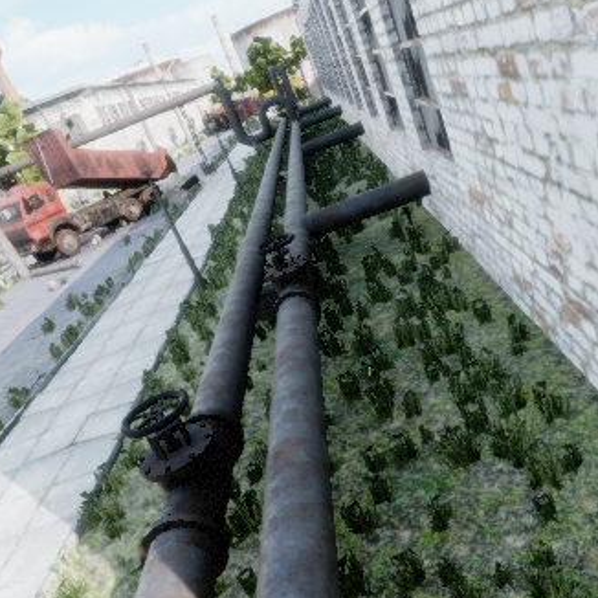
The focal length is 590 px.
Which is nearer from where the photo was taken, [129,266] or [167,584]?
[167,584]

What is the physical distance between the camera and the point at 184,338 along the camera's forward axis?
39.7ft

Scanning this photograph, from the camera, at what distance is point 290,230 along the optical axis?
12.5 metres

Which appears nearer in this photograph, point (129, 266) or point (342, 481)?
point (342, 481)

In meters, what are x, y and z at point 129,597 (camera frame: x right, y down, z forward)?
(-1.78, 3.16, 6.27)

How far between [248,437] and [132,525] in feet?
5.97

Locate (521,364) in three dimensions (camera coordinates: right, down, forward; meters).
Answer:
(2.83, 0.83, 7.22)

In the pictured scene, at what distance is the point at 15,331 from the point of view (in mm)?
19939

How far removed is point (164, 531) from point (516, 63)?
5.11 metres

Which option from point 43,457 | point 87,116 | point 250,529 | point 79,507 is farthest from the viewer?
point 87,116

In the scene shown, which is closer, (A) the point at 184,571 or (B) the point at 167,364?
(A) the point at 184,571

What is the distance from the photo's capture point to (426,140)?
12094mm

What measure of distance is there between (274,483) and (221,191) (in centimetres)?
2798

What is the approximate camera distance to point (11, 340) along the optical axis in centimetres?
1896

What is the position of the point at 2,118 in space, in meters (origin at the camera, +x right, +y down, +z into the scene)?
(-21.26, -13.00, 44.26)

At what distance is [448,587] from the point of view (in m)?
4.67

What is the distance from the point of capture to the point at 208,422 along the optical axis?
630 cm

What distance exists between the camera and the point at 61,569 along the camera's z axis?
23.2ft

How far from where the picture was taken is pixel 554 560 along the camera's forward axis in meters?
4.63

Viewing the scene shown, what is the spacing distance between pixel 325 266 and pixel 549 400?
814 centimetres

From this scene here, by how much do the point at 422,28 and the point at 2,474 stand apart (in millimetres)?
9832

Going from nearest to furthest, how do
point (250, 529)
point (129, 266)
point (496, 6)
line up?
point (496, 6) → point (250, 529) → point (129, 266)

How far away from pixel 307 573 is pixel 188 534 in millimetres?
1299
